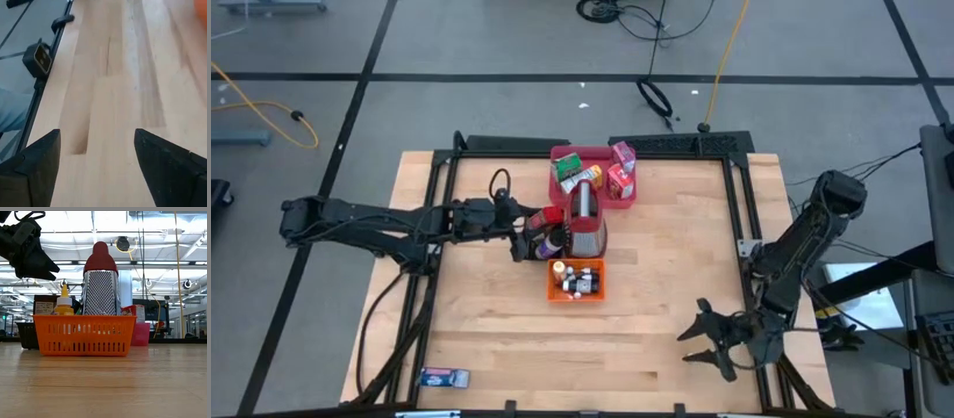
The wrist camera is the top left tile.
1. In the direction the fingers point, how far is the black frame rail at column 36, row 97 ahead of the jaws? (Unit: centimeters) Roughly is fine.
Roughly 22 centimeters
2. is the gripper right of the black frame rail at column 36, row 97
Yes
